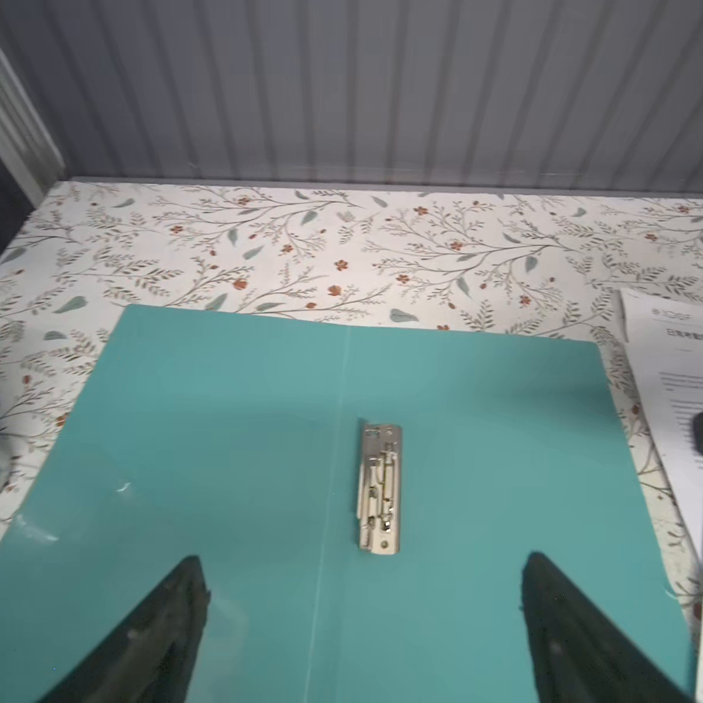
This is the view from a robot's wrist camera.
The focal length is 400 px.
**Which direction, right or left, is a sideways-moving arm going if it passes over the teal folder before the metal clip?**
right

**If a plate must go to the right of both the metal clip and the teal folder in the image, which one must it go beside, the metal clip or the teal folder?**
the metal clip

